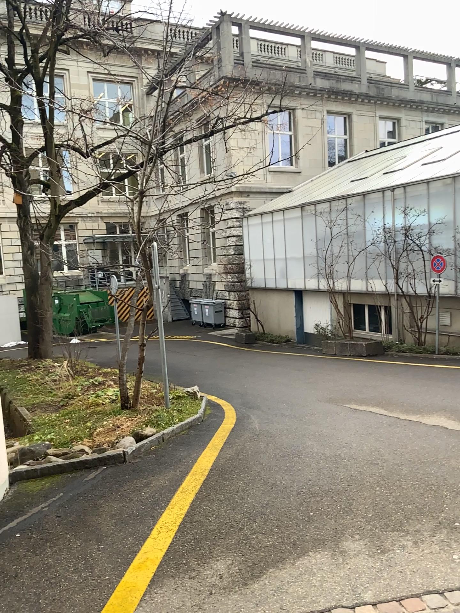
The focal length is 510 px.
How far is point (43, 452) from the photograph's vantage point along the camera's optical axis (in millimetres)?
4520

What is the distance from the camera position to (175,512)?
335 centimetres

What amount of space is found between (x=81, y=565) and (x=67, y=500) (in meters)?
0.94

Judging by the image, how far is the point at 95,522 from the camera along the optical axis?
3.28 m

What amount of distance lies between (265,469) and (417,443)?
1.52 meters

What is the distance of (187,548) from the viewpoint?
114 inches

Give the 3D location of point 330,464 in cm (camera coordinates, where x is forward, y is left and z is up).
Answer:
(423, -84, -137)

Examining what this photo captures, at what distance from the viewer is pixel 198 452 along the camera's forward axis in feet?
15.2

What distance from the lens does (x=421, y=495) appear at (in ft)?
11.6

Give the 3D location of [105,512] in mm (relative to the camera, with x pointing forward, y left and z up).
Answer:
(3422, 829, -1428)

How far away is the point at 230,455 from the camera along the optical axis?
4.65 meters

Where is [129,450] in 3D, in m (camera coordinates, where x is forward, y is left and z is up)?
(4.69, 0.92, -1.38)

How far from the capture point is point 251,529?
3.12 metres

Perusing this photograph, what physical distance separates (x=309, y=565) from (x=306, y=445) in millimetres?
2120

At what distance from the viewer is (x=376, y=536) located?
9.70 feet
